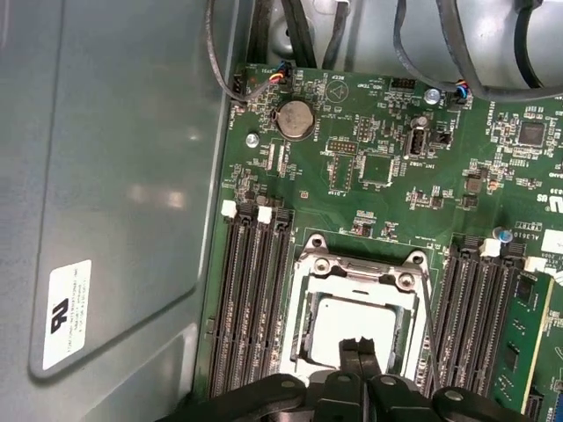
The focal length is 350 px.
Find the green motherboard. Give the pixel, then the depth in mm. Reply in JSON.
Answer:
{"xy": [377, 141], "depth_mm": 188}

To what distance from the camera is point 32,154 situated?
0.273ft

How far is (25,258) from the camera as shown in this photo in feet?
0.28

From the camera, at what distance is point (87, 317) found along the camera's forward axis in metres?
0.11

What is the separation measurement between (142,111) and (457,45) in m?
0.12

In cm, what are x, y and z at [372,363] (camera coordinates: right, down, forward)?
(3.4, 5.4, 12.9)

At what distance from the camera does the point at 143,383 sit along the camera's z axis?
16.6 cm

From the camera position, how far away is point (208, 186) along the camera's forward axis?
0.20m

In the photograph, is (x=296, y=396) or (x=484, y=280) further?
(x=484, y=280)

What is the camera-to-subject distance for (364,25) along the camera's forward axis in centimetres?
19.9

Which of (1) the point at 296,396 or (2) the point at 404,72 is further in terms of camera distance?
(2) the point at 404,72

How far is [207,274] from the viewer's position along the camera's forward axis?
0.21 m

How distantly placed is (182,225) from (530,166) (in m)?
0.18

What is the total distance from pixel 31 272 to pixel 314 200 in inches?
5.44

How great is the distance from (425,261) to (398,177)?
0.05 meters

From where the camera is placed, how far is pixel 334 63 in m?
0.20

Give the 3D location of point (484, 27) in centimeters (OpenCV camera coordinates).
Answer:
(11.1, -10.3, 18.7)

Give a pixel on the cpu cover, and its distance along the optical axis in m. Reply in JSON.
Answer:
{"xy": [357, 274], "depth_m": 0.189}

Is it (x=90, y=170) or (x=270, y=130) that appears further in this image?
(x=270, y=130)
